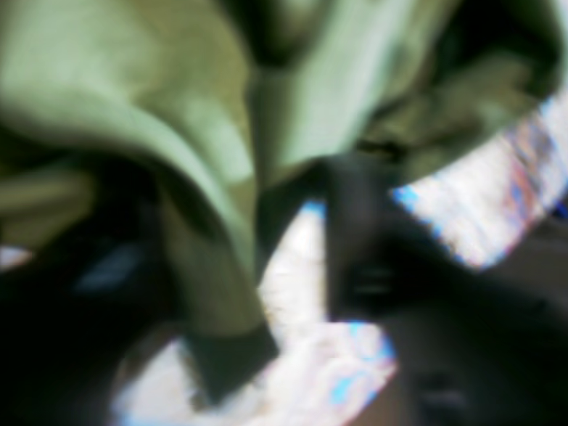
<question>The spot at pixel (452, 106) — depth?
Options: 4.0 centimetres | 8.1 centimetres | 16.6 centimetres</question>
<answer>16.6 centimetres</answer>
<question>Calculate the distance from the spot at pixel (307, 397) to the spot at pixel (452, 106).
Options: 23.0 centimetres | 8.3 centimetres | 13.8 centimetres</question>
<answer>13.8 centimetres</answer>
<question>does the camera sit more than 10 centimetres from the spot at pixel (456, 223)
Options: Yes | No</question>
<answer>Yes</answer>
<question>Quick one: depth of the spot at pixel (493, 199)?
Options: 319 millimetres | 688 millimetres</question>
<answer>319 millimetres</answer>
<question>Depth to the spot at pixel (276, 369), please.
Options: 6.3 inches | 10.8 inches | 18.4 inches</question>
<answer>6.3 inches</answer>
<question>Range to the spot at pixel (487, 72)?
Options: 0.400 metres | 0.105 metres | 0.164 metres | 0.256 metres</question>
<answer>0.164 metres</answer>
